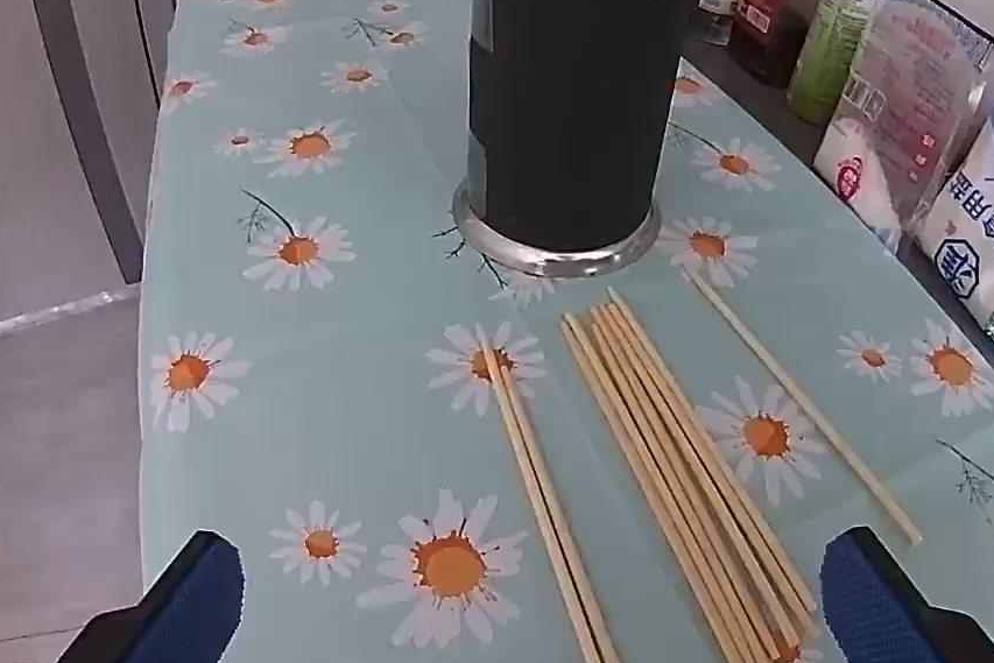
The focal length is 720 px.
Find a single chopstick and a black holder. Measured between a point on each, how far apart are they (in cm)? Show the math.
Single chopstick: at (805, 406), depth ≈ 33.4 cm
Black holder: at (577, 98), depth ≈ 31.5 cm
Gap across the image ≈ 18.1 cm
Depth gap = 33.4 - 31.5 = 1.9 cm
Straight-line distance = √(gap across the image² + depth gap²) = √(18.1² + 1.9²) = 18.2 cm
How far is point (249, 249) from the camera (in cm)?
38.0
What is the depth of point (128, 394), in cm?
134.1
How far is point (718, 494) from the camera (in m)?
0.30
